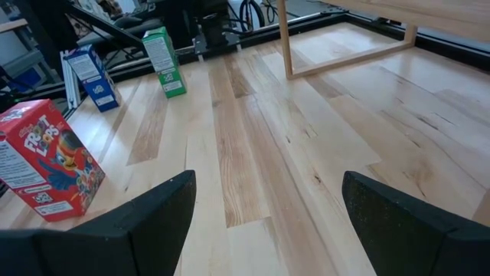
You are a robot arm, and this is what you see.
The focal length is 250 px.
> The red box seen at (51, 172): still ahead of the fingertips after they advance 6 cm in the direction they face? (Y/N)
Y.
> The red box sideways from the fingers: how far? Use a full sentence.
Lining my fingers up with the red box takes a sideways move of 22.1 cm left.
